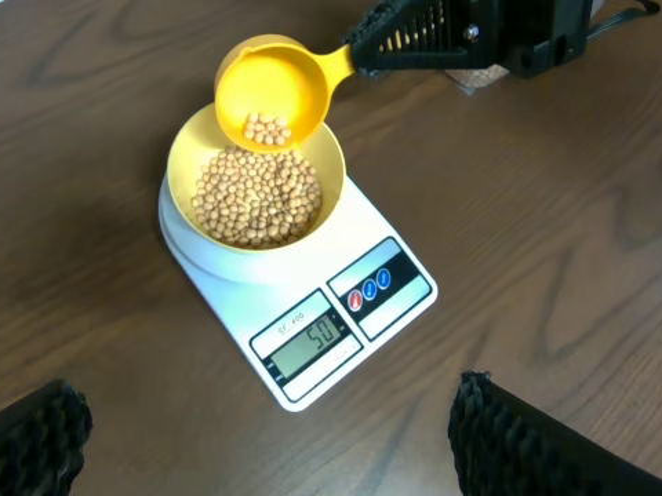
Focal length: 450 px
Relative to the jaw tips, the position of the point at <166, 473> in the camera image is lower.
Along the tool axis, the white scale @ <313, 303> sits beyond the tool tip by 8.4 inches.
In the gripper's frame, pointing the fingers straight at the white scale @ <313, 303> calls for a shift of 1.2 inches to the right and 4.4 inches down.
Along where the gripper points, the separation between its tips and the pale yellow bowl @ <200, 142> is 10.1 inches.
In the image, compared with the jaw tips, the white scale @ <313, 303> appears higher.
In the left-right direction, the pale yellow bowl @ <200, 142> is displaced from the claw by 2.1 inches to the left.
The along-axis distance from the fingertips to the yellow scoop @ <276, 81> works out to 7.7 inches.
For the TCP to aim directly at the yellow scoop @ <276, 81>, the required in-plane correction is 0.1 inches to the right and 1.8 inches up.
